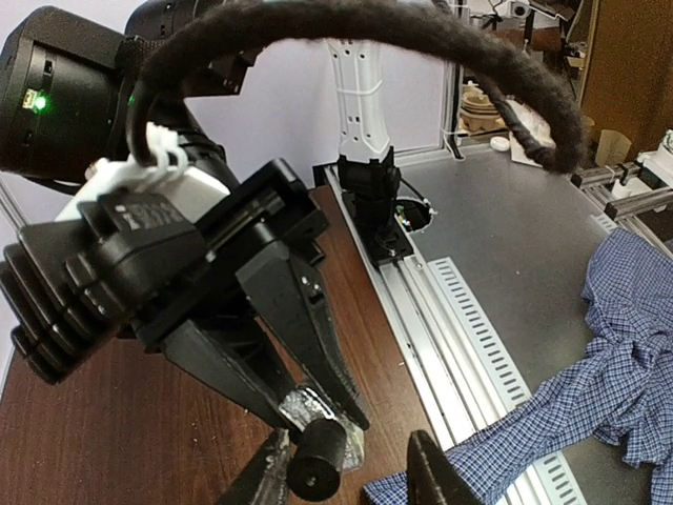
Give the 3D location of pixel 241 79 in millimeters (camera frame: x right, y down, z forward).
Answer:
(-56, -98, 167)

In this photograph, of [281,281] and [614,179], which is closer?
[281,281]

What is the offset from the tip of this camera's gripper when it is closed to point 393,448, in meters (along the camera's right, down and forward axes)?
(0.051, 0.149, 0.256)

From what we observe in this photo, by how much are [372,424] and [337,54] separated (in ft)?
1.431

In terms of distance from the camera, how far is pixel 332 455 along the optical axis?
3.44 inches

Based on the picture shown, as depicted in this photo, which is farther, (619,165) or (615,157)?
(615,157)

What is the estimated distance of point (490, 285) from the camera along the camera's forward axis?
0.489 m

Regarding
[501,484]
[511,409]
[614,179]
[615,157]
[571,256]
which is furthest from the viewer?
[615,157]

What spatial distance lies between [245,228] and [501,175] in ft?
2.251

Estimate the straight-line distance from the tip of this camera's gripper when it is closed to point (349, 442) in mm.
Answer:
30

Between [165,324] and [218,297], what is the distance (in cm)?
2.3

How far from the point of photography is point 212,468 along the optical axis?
1.123 feet

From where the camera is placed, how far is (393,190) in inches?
20.34

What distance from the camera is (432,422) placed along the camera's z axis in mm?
365

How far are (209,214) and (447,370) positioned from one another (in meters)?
0.369

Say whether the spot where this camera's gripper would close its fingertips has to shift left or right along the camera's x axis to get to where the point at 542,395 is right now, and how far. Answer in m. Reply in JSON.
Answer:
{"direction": "right", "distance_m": 0.222}

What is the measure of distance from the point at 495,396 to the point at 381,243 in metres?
0.286

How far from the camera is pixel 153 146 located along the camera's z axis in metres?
0.073

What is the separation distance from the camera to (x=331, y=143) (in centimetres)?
69.3

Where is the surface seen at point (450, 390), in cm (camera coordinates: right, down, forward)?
(12.4, 15.0, 38.8)

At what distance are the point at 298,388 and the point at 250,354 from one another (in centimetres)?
3.0

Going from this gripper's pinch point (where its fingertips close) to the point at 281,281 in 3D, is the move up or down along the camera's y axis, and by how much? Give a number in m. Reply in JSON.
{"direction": "up", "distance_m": 0.047}

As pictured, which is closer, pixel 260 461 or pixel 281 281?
pixel 260 461

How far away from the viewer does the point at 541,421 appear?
1.016ft

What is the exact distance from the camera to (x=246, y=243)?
11.9 cm

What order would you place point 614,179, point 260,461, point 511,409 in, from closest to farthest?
point 260,461, point 511,409, point 614,179

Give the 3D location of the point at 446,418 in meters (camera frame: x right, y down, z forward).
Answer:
(0.114, 0.176, 0.366)
